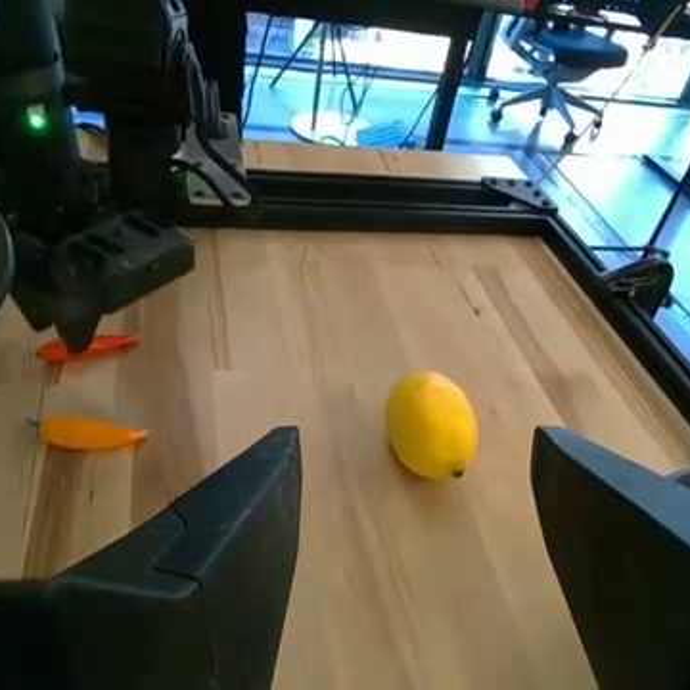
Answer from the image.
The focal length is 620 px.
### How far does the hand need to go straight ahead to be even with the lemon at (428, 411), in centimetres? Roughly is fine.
21 centimetres

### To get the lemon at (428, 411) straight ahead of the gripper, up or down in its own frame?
down

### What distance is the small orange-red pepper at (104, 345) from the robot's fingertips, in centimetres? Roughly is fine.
33 centimetres

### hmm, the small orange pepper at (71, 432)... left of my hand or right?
left

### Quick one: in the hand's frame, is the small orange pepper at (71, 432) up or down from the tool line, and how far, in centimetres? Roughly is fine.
10 centimetres down

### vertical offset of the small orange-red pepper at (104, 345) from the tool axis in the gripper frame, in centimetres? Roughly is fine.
8 centimetres down

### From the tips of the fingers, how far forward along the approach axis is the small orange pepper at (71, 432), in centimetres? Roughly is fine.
19 centimetres

